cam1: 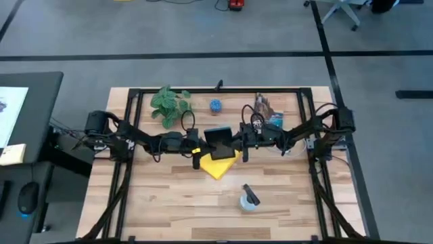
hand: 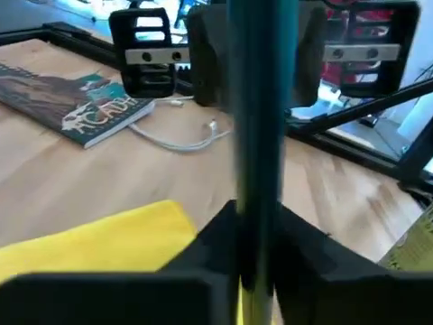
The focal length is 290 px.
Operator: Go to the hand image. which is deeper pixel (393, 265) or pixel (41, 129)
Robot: pixel (41, 129)
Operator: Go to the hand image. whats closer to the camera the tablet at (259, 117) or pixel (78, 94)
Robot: the tablet at (259, 117)
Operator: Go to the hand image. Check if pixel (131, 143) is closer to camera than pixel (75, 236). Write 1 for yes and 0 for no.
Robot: 0
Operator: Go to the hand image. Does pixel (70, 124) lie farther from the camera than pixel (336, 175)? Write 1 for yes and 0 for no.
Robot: 0
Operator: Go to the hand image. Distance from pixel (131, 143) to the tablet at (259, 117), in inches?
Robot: about 12.5 inches
